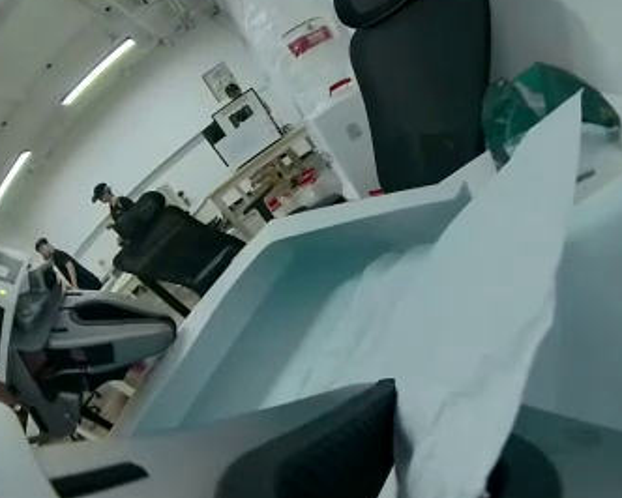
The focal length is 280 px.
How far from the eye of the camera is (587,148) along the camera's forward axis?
122 millimetres

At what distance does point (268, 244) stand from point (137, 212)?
5.389 feet

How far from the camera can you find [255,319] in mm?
277

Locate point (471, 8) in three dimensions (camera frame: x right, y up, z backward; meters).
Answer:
(0.201, 0.350, -0.285)

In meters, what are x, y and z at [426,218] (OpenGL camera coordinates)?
(0.079, 0.022, -0.184)

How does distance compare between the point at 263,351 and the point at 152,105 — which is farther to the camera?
the point at 152,105

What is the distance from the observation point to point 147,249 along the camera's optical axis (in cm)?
157.8

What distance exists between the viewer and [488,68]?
319mm

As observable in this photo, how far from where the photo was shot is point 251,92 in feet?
8.219

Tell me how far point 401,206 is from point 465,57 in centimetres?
35.7

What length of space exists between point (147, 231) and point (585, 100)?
184.9 cm

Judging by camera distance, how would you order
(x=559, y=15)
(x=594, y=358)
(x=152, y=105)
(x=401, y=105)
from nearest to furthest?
(x=594, y=358), (x=559, y=15), (x=401, y=105), (x=152, y=105)

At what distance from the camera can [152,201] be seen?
5.369ft

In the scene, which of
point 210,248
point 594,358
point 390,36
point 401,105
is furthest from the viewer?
point 210,248

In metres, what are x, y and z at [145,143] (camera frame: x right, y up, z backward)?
(-3.484, 2.095, -5.611)

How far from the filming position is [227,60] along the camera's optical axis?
5.053 meters

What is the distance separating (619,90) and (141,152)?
22.867 ft

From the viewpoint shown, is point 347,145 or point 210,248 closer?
point 347,145

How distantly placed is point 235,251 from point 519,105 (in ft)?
3.862

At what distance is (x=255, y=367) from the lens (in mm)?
247

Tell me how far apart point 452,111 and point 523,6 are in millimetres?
220

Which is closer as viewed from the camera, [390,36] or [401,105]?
[390,36]

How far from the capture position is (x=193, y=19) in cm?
456.7
